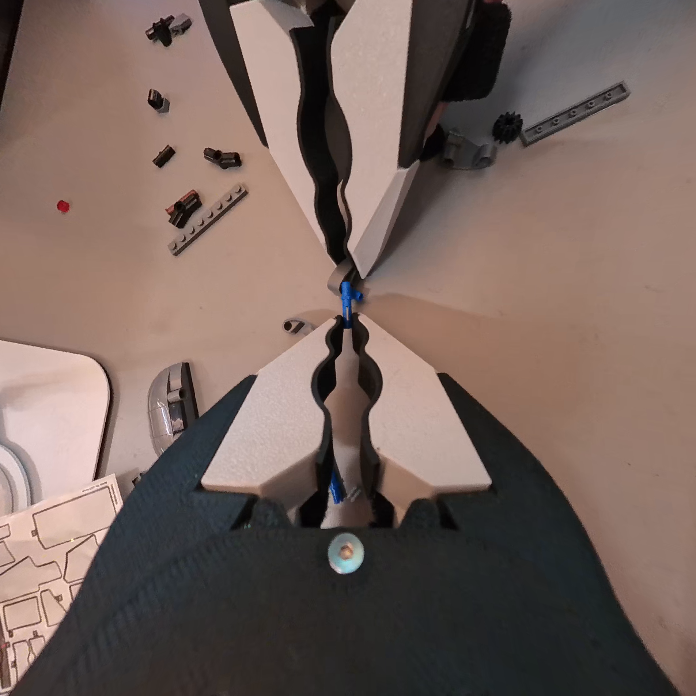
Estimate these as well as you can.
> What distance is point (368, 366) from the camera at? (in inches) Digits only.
4.0
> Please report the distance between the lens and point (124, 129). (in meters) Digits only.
0.218
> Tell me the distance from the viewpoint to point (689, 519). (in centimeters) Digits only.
12.2
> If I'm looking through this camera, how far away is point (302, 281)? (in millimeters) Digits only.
174
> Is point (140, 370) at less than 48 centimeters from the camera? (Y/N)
Y.
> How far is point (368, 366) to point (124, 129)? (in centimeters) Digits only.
26.7
